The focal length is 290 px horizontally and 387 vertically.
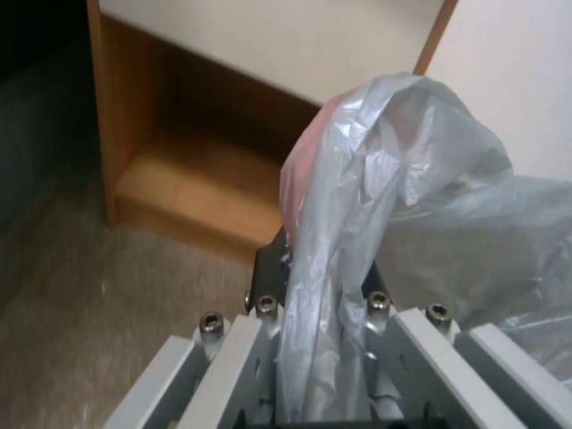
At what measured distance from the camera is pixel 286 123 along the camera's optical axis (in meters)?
0.69

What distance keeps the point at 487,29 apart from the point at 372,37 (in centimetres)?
42.3

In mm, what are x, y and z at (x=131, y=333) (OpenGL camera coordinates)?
(-222, -125, -411)

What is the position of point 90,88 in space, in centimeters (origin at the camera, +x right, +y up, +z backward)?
(-37.8, 18.6, -54.9)

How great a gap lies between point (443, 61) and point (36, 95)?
745 millimetres

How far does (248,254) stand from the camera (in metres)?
0.51

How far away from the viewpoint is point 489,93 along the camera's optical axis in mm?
639

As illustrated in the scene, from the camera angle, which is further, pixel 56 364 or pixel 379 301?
pixel 56 364

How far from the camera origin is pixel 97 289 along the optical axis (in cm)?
42.6

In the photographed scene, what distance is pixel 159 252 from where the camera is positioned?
19.35 inches

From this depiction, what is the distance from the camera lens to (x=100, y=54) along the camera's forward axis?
349 millimetres

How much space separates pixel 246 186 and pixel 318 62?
267 millimetres

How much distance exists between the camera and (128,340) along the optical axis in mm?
405

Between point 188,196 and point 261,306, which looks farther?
point 188,196

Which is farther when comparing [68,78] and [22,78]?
[68,78]

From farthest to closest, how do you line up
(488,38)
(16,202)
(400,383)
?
(488,38) > (16,202) > (400,383)

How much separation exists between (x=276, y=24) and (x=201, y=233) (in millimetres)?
286

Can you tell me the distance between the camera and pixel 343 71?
342 millimetres

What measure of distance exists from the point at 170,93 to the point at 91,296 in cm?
33.2

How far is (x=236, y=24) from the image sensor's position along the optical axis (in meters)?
0.33

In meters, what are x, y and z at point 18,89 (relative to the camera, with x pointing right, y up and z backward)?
(-0.368, 0.132, -0.391)

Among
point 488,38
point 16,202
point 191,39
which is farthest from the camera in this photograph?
point 488,38

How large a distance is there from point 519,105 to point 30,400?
3.100 ft
